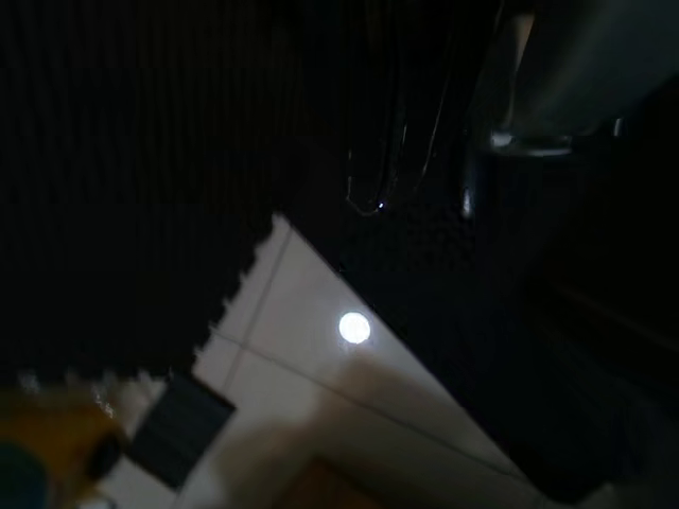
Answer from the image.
What distance is the point at (309, 345) from the camera at in inches? Tell me briefly. Maybe 27.7 inches.
Which object has the greater depth, the point at (93, 119) or the point at (397, 388)? Answer in a sentence. The farther one is the point at (397, 388).
Which of these two is further from the camera: the point at (253, 127), the point at (333, 256)? Answer in a sentence. I'd go with the point at (333, 256).
depth of the point at (268, 25)
(in inches) Answer in a sentence. The camera is 20.0 inches from the point at (268, 25).
distance from camera to the point at (359, 366) in inches? Tell me briefly. 27.6 inches, roughly.
Between the point at (268, 25) and the point at (359, 366), what's the distance in inches? Tell me briefly. Estimated: 20.2 inches.
Estimate the true distance between the point at (397, 388) and the point at (93, 119). (in inches) Tell me briefly. Straight line: 22.4 inches.
